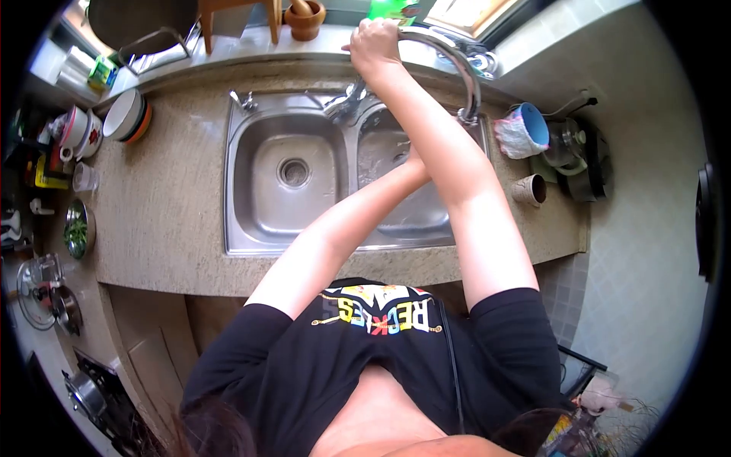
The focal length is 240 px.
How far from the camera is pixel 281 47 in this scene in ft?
1.46

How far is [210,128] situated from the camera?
1.621ft

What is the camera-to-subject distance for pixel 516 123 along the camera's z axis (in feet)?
1.72

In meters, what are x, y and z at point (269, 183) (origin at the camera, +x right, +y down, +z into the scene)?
(-0.273, -0.125, 0.693)

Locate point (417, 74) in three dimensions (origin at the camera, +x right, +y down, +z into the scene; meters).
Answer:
(0.164, -0.410, 0.537)

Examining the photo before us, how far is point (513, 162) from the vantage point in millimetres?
656

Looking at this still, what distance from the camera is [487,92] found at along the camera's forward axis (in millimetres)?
577

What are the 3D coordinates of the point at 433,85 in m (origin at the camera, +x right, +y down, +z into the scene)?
(0.223, -0.402, 0.574)

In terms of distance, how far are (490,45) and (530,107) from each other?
9.26 inches

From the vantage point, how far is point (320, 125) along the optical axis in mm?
867

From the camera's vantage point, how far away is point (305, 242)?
0.981 ft

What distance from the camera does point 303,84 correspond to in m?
0.54

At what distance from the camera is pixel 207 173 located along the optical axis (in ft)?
1.62

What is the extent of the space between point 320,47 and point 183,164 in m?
0.47

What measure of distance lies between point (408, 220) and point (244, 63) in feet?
2.39
